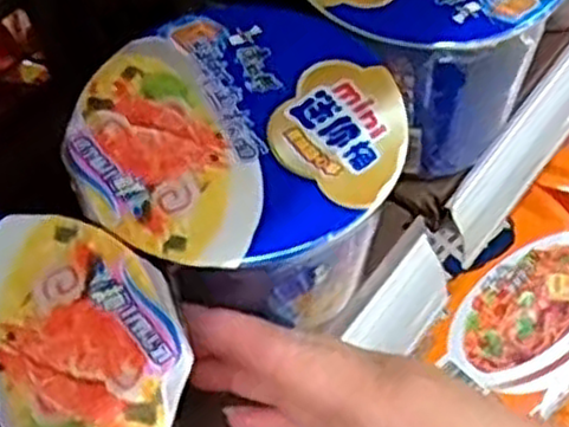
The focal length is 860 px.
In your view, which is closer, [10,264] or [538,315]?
[10,264]

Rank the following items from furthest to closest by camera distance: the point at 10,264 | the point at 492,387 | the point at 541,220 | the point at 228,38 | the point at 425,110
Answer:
the point at 541,220, the point at 492,387, the point at 425,110, the point at 228,38, the point at 10,264

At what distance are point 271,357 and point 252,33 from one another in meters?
0.116

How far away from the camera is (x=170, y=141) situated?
279 millimetres

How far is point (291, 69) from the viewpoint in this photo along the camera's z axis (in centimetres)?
29.4

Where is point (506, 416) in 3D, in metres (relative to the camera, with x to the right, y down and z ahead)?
(0.066, 0.060, 0.250)

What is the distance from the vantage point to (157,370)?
234 millimetres

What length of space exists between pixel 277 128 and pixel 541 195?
0.288 meters

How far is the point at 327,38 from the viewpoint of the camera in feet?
0.993

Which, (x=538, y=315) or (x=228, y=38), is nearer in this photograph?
(x=228, y=38)

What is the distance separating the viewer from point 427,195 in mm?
374

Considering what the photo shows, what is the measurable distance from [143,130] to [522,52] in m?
0.154

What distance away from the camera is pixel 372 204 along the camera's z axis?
26.1cm

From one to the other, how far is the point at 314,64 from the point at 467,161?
0.348 ft

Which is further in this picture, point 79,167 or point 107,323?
point 79,167

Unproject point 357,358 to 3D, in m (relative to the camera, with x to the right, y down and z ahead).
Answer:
(0.022, 0.043, 0.255)

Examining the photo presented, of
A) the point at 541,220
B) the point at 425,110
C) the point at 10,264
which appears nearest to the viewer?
the point at 10,264

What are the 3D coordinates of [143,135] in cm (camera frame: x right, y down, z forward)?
(-4.5, -2.5, 28.1)

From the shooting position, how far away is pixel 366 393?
0.798ft

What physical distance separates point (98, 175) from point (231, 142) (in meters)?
0.042

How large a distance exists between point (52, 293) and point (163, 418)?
0.169ft

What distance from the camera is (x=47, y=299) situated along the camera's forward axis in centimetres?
24.9

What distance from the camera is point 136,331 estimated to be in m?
0.241
